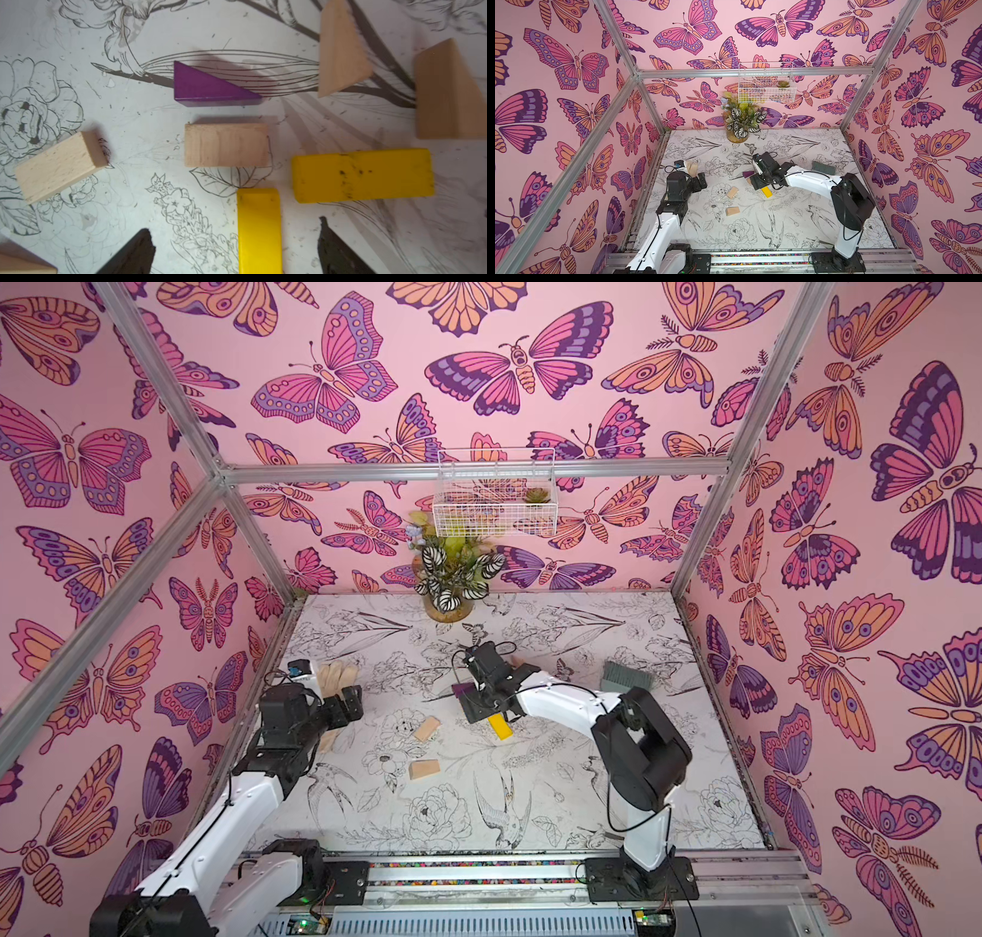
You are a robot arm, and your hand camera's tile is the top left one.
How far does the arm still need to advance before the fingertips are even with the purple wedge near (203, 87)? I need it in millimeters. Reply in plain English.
To be level with the purple wedge near (203, 87), the gripper must still advance 65mm.
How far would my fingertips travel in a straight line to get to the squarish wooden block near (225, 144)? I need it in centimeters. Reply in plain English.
Measured from the fingertips, the squarish wooden block near (225, 144) is 6.3cm away.
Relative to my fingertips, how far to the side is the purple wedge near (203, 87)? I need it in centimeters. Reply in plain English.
The off-center distance of the purple wedge near (203, 87) from the gripper centerline is 2.1cm left.
